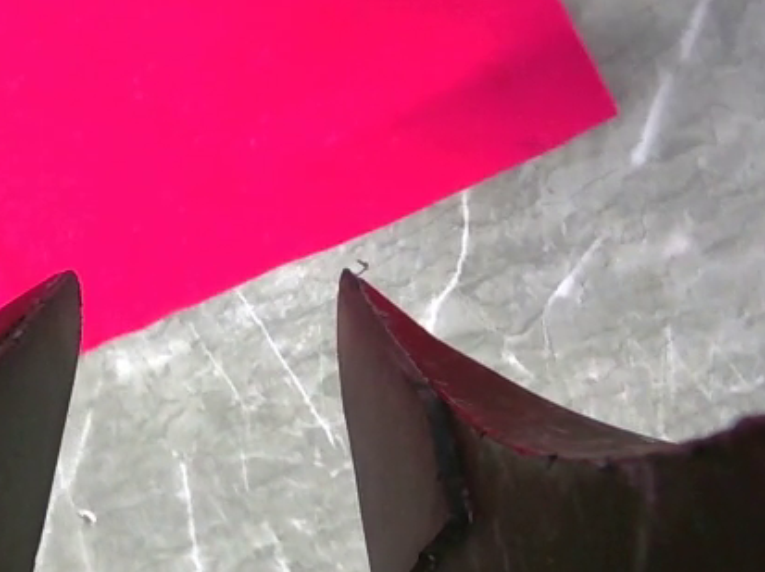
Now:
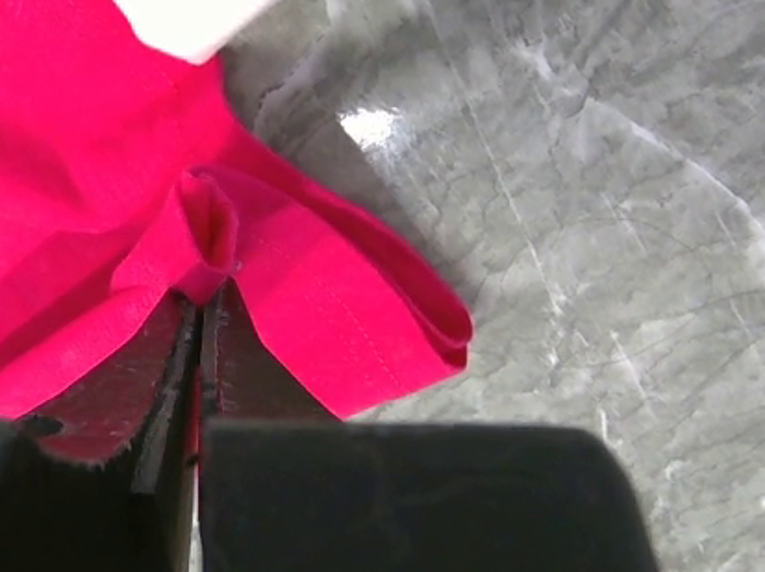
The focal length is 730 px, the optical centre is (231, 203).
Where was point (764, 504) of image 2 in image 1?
[634, 158]
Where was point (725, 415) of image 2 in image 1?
[612, 19]
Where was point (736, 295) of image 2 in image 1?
out of view
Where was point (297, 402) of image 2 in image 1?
on the gripper
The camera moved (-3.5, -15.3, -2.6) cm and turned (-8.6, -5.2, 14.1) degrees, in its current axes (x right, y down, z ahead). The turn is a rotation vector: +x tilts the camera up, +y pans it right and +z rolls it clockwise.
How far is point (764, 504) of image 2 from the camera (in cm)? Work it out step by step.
In image 1: (634, 158)
Lens distortion: small
Without the rotation = (634, 158) rotated by (8.6, 5.2, -14.1) degrees = (700, -74)
Shift in y = -74 - 504 = -578 px
Pixels from centre = -74 - 203 = -277 px
Depth = (focal length × move down - pixels from centre × move ahead) / shift = (730 × (-15.3) - (-277) × (-2.6)) / (-578) = (-11169 - 720.2) / (-578) = -11889.2 / (-578) = 20.6 cm
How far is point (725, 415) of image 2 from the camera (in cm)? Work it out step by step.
In image 1: (612, 19)
Lens distortion: small
Without the rotation = (612, 19) rotated by (8.6, 5.2, -14.1) degrees = (649, -224)
Shift in y = -224 - 415 = -639 px
Pixels from centre = -224 - 203 = -427 px
Depth = (focal length × move down - pixels from centre × move ahead) / shift = (730 × (-15.3) - (-427) × (-2.6)) / (-639) = (-11169 - 1110.2) / (-639) = -12279.2 / (-639) = 19.2 cm
